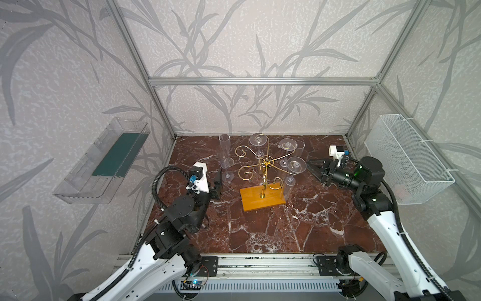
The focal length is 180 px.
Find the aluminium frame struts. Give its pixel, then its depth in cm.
(154, 82), 96.0 cm
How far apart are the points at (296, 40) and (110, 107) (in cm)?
84.2
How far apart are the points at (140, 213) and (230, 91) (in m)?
0.79
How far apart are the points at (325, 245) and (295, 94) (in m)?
0.78
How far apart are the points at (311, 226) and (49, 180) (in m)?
0.95
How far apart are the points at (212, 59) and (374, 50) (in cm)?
77.5
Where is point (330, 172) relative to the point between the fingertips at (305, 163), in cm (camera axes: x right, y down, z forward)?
5.2, 2.3, -8.8
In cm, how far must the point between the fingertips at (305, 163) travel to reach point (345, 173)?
13.4
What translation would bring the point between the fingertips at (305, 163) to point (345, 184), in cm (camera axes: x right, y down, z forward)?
10.7, 6.4, -7.9
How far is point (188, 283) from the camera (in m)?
0.72
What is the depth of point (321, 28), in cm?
80.4
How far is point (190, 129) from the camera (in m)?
1.25
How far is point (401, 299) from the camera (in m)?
0.42
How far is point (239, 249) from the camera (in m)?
0.80
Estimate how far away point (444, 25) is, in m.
0.66
